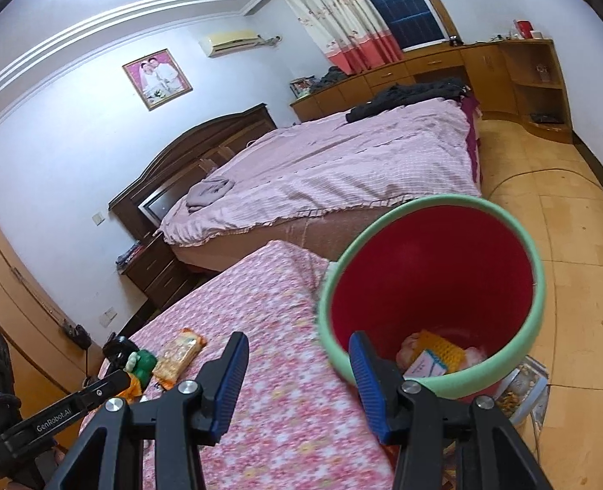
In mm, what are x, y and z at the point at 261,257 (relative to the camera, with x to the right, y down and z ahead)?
(-72, 23, 475)

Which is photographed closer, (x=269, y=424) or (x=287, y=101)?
(x=269, y=424)

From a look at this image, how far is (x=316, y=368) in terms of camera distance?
22.8 cm

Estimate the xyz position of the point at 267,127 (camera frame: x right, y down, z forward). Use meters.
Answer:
(-0.394, -1.398, 2.867)

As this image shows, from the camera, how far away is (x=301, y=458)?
157mm

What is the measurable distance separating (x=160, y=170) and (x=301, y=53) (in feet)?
8.241

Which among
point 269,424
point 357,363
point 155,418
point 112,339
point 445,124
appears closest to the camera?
point 155,418

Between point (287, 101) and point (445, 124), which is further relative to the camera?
point (287, 101)

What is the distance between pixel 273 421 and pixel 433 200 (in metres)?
0.308

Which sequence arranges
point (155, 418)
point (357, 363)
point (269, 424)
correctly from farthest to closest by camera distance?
point (269, 424) > point (357, 363) > point (155, 418)

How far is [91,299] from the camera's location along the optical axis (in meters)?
1.625

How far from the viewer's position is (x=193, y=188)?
1.709 meters

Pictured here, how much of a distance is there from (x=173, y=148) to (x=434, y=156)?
2.294 m

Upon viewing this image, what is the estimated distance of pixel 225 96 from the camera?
8.435ft

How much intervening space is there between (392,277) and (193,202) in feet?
5.175

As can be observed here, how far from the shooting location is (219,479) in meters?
0.163

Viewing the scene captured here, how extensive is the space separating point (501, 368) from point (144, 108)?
2.823 m

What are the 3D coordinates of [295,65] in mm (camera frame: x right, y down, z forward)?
(-68, -2595, 3138)

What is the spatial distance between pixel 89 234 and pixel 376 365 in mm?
2371

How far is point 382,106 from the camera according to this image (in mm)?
1334

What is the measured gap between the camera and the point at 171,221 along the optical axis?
179.8cm

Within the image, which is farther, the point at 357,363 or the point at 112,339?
the point at 112,339

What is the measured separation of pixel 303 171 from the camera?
3.439ft
